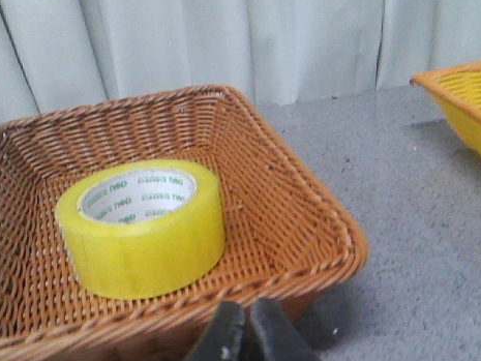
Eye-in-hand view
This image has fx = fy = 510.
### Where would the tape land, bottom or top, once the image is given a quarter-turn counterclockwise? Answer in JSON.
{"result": "bottom"}

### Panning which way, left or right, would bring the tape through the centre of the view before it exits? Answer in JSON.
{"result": "left"}

